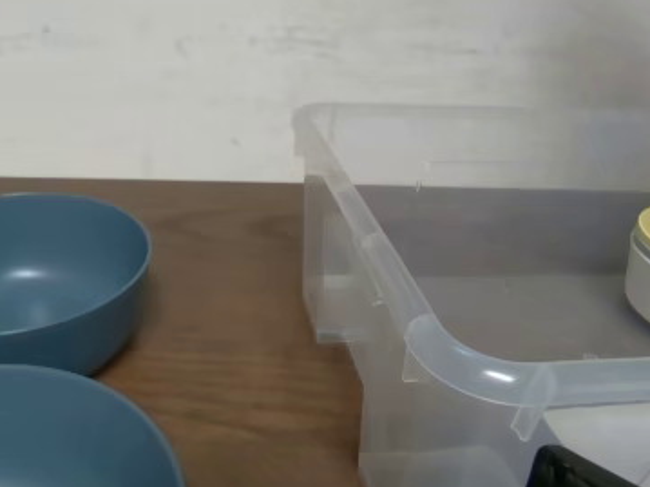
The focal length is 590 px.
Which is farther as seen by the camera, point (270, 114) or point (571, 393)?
point (270, 114)

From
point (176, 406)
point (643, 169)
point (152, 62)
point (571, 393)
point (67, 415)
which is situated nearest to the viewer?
point (571, 393)

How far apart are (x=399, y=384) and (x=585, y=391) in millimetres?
65

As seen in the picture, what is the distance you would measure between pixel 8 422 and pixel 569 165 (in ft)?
1.360

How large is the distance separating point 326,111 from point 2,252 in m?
0.250

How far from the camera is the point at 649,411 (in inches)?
8.45

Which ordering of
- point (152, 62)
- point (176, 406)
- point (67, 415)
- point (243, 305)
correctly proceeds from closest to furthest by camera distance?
point (67, 415) → point (176, 406) → point (243, 305) → point (152, 62)

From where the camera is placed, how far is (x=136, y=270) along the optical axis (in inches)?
14.27

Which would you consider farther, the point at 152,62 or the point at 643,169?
the point at 152,62

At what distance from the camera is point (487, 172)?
0.456 meters

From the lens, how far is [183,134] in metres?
0.589

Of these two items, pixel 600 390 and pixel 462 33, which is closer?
pixel 600 390

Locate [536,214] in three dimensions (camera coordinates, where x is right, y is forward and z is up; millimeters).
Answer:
(159, 482, 21)

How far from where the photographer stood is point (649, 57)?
2.072 ft

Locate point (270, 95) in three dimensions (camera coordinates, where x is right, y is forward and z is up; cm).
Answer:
(-5.6, 58.5, 14.6)

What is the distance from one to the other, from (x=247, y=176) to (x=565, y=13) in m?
0.337

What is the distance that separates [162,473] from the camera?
0.217m

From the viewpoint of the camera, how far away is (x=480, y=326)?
434 mm

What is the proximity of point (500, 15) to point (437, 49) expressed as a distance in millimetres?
62

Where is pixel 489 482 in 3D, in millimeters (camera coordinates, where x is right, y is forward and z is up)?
(59, 220, -87)

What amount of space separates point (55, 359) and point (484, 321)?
294 millimetres

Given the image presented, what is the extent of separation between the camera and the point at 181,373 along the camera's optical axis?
35.4 centimetres

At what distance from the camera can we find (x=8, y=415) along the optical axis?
9.68 inches
